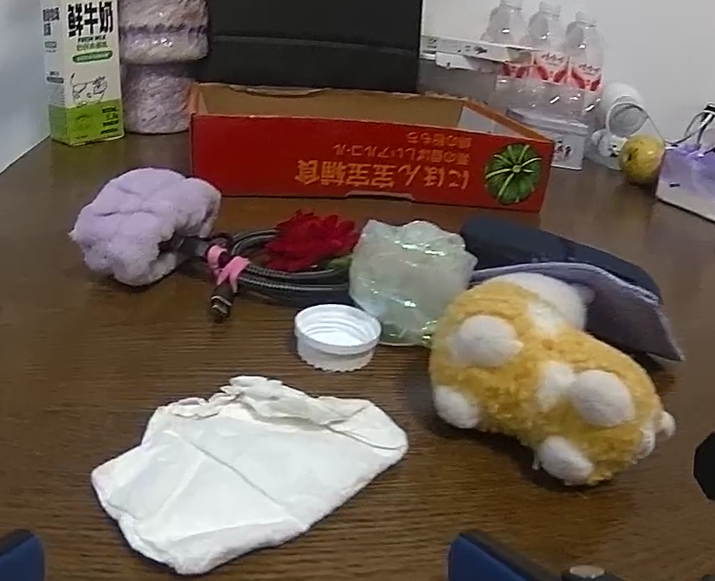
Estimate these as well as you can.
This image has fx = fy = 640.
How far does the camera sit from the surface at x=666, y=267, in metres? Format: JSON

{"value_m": 0.529}

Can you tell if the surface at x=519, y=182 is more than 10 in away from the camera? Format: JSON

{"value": true}

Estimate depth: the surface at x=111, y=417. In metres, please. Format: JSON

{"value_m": 0.251}

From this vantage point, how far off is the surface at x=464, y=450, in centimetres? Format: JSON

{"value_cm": 26.1}

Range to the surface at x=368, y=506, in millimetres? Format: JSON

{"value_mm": 224}

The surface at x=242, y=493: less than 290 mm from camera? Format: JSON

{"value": true}

